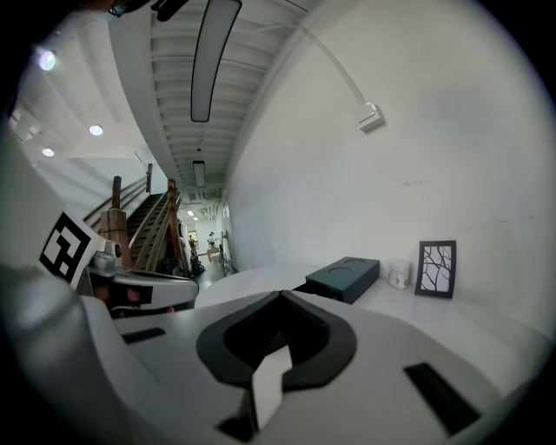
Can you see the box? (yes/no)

yes

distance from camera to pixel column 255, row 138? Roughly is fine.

1215 mm

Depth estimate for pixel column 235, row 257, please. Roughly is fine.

2782 mm

